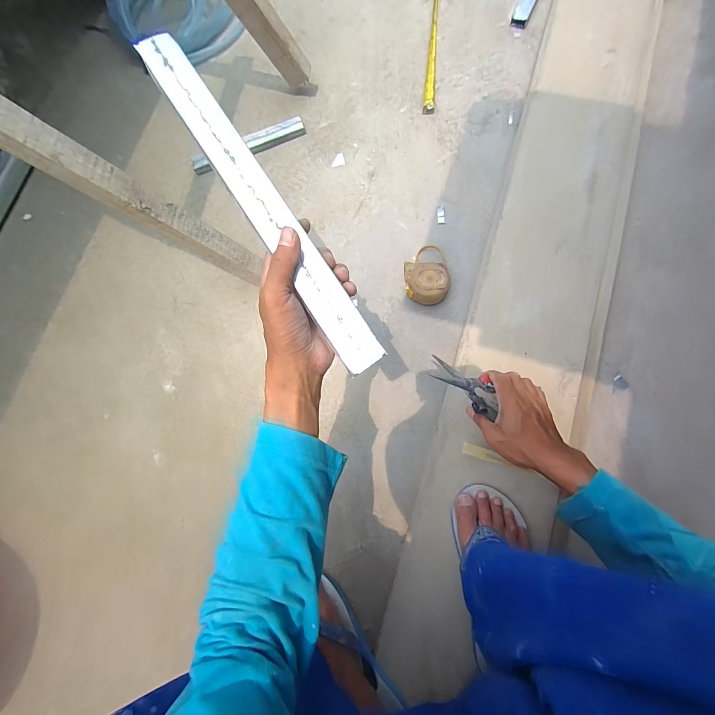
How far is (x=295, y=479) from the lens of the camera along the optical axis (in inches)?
10.50

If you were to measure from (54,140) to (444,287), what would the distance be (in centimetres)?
54.5

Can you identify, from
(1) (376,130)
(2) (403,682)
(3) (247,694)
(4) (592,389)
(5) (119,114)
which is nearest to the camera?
(3) (247,694)

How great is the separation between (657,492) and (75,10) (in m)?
1.710

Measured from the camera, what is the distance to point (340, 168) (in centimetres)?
68.6

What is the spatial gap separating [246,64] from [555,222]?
0.857m

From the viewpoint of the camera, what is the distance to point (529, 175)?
2.013ft

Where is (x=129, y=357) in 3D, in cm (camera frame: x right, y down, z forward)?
(-44.7, 0.0, 60.7)

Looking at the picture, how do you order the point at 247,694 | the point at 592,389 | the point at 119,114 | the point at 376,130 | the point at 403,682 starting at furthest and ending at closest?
1. the point at 119,114
2. the point at 376,130
3. the point at 592,389
4. the point at 403,682
5. the point at 247,694

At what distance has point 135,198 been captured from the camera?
410 millimetres

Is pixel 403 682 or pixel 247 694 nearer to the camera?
pixel 247 694

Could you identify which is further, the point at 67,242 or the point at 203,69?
the point at 203,69

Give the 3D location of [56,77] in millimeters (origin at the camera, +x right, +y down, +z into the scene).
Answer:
(-797, -743, 820)

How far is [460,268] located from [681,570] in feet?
1.624

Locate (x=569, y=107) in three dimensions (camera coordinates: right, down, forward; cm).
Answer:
(43.8, -51.6, 63.9)

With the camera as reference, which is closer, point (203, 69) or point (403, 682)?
point (403, 682)

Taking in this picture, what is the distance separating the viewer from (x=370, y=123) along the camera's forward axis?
711mm

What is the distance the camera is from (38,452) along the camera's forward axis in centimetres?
57.2

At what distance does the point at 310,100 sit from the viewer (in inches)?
29.08

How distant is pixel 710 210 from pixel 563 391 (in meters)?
0.511

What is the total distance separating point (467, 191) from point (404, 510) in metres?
0.631

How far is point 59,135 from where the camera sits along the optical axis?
35.0 centimetres

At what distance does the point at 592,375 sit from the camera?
52.2 cm
